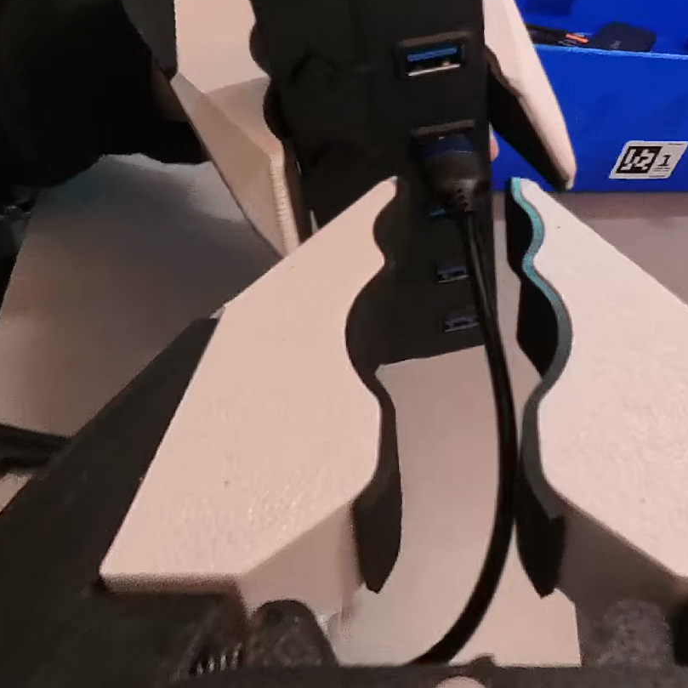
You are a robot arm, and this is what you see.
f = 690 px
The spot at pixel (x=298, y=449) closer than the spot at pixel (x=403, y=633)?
Yep

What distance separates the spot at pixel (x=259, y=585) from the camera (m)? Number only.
0.070

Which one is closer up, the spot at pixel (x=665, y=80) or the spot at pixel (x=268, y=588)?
spot at pixel (x=268, y=588)

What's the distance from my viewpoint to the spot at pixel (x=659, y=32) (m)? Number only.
0.495

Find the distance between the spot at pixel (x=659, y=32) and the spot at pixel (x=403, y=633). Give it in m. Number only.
0.491

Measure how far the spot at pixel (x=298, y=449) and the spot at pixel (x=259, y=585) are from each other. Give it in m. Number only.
0.015

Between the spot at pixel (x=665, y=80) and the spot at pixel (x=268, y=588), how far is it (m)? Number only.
0.332

